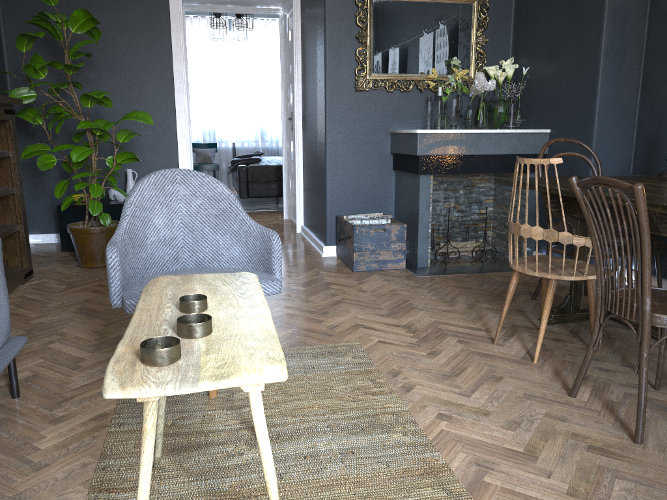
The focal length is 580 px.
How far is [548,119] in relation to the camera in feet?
13.5

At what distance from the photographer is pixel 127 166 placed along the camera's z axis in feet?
17.0

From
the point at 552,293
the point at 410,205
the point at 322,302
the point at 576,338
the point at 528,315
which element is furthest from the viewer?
the point at 410,205

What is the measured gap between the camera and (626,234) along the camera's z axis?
5.78ft

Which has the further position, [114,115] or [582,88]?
[114,115]

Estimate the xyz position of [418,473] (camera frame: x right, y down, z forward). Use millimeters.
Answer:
(241, 609, 1641)

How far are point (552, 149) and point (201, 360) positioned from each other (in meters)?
3.64

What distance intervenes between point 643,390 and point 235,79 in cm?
883

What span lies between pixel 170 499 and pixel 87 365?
109cm

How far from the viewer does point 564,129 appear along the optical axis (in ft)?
12.9

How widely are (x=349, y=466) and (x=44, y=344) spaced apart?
5.64 feet

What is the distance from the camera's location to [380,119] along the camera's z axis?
4.44 meters

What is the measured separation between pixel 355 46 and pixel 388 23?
0.96 ft

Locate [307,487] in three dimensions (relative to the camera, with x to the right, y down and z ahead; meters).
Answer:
(-0.07, 0.62, 1.58)

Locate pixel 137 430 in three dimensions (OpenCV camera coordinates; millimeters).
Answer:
(-638, 559, 1882)

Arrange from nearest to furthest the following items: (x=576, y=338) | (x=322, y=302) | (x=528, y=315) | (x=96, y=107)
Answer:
1. (x=576, y=338)
2. (x=528, y=315)
3. (x=322, y=302)
4. (x=96, y=107)

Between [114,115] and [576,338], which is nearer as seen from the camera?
[576,338]

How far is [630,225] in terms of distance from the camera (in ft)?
5.65

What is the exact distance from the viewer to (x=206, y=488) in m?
1.58

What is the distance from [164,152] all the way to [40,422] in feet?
12.0

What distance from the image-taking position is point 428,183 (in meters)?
4.04

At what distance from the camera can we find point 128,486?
1586mm

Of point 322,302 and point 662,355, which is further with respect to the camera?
point 322,302
